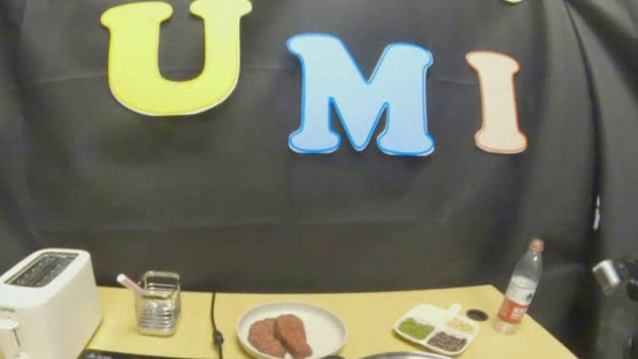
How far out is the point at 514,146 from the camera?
3.280 feet

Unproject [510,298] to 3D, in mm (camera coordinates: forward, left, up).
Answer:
(717, -457, -275)

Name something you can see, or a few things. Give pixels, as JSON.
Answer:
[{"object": "black cable", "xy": [216, 335]}]

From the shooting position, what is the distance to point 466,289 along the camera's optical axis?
0.971 metres

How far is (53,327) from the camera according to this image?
1.357ft

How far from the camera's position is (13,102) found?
2.189 ft

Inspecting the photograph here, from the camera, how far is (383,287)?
3.095 ft

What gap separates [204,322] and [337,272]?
1.215ft

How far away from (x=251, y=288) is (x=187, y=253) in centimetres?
18.7

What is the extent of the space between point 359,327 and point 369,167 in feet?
1.382

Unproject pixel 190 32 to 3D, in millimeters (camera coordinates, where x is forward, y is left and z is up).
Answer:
(764, 274, 400)

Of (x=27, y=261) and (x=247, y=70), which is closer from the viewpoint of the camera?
(x=27, y=261)

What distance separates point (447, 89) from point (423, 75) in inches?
3.24

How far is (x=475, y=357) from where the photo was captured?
2.045ft

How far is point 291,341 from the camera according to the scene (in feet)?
2.014

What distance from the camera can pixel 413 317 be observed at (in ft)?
2.504

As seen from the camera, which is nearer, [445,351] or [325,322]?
[445,351]

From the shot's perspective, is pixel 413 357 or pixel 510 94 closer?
pixel 413 357
